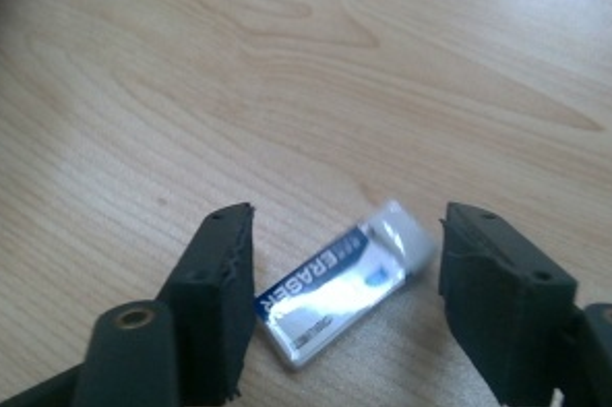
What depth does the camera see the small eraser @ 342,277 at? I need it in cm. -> 10 cm
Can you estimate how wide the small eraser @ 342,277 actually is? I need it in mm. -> 17 mm
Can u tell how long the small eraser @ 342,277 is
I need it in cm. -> 4 cm
